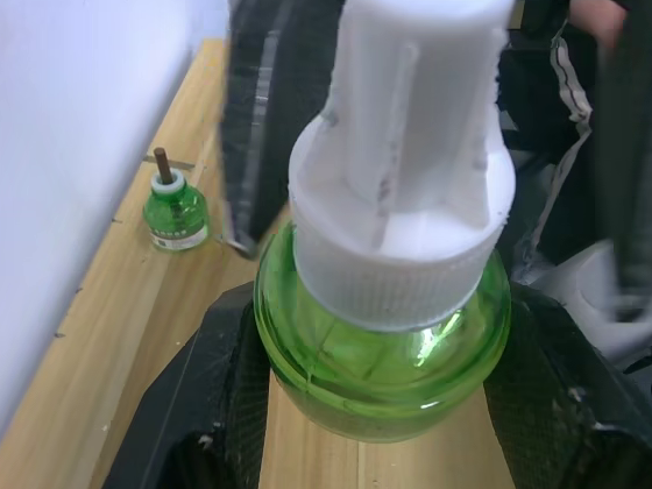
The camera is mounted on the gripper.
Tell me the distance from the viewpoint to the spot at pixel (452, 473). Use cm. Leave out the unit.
24.6
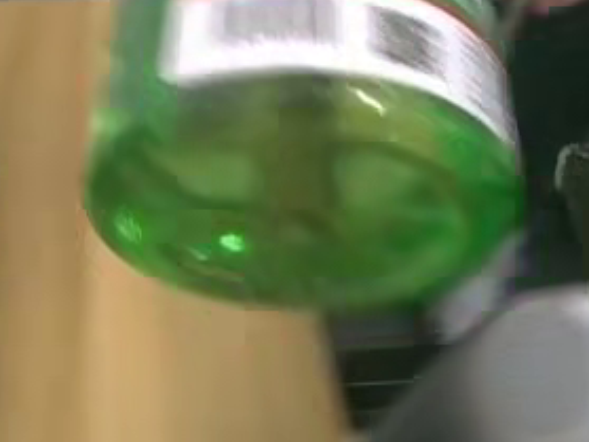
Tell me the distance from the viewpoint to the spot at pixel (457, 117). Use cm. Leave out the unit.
8.6
